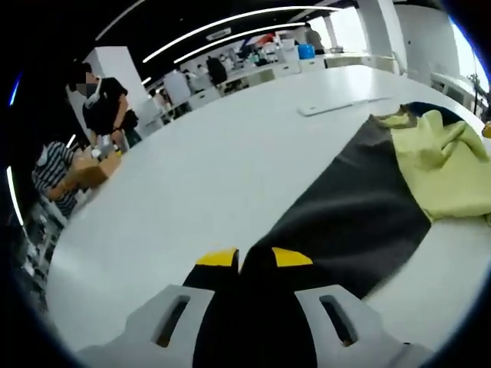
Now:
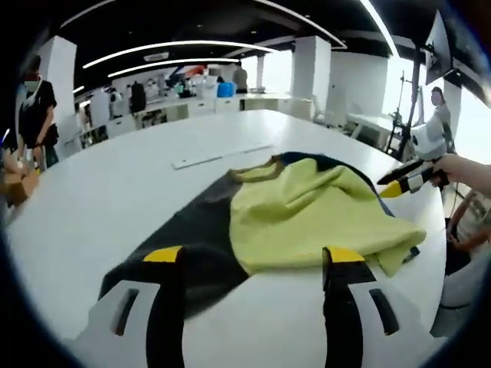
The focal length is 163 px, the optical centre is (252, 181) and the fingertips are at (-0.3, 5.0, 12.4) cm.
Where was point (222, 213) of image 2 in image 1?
[385, 158]
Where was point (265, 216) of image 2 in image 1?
[428, 162]
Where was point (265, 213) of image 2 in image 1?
[428, 158]
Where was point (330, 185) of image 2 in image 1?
[459, 139]
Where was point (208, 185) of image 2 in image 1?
[356, 131]
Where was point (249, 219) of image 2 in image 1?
[420, 163]
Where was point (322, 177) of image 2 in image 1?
[453, 130]
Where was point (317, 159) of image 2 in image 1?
[442, 112]
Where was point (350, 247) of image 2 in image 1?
out of view
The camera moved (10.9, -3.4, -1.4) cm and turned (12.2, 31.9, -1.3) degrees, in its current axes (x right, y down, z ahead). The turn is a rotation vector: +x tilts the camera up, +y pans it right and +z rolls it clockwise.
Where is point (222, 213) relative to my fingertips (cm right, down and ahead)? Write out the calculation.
Same point in image 1: (385, 158)
Lens distortion: too large to triangulate
Estimated depth ≈ 23.6 cm
Right of the camera ≈ -4.6 cm
Down from the camera ≈ 4.8 cm
Offset = (right, down, depth) - fingertips = (-4.6, 4.8, 23.6) - (-0.3, 5.0, 12.4) = (-4.3, -0.2, 11.2) cm
Between the fingers? no
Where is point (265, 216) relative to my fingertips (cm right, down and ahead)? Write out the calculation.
Same point in image 1: (428, 162)
Lens distortion: too large to triangulate
Estimated depth ≈ 22.4 cm
Right of the camera ≈ 1.8 cm
Down from the camera ≈ 5.0 cm
Offset = (right, down, depth) - fingertips = (1.8, 5.0, 22.4) - (-0.3, 5.0, 12.4) = (2.1, 0.0, 10.0) cm
Between the fingers? no
